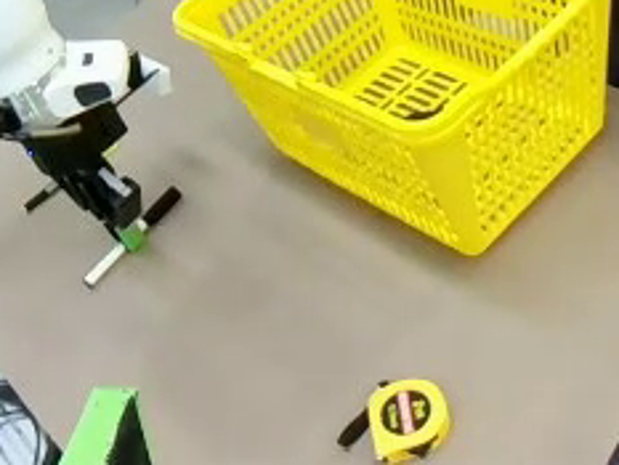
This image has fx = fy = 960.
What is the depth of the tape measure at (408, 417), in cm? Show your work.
Real size ≈ 6.7 cm
Endpoints: (376, 456), (434, 386)
Size in pixels = √((434 − 376)² + (456 − 386)²) = 91 px
Distance from the camera = focal length × real size ÷ size in pixels = 960 × 6.7 ÷ 91 = 70.7 cm
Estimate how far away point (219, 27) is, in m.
0.905
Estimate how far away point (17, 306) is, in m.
0.912
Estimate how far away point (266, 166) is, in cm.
97.5
